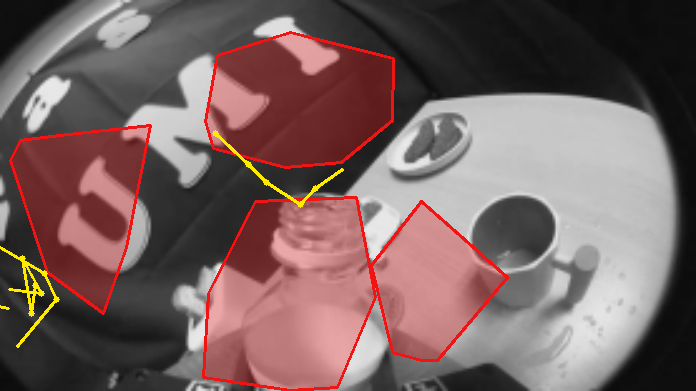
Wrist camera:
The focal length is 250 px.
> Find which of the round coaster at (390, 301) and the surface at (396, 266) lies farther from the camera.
From the camera's viewpoint, the farther of the round coaster at (390, 301) and the surface at (396, 266) is the surface at (396, 266).
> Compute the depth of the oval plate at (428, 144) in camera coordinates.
Looking through the camera, the oval plate at (428, 144) is about 539 millimeters away.
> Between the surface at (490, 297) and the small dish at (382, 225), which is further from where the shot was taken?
Looking at the small dish at (382, 225) and the surface at (490, 297), the one further back is the small dish at (382, 225).
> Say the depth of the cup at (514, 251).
The cup at (514, 251) appears at a camera distance of 230 millimeters.
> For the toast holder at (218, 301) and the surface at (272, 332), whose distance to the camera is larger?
Between the surface at (272, 332) and the toast holder at (218, 301), the one that lies farther from the camera is the toast holder at (218, 301).
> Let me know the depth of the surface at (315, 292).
The camera is separated from the surface at (315, 292) by 83 millimeters.
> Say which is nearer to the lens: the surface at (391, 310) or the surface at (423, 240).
Between the surface at (391, 310) and the surface at (423, 240), the one that comes first in depth is the surface at (391, 310).
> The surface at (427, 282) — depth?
The distance between the camera and the surface at (427, 282) comes out to 293 millimeters.
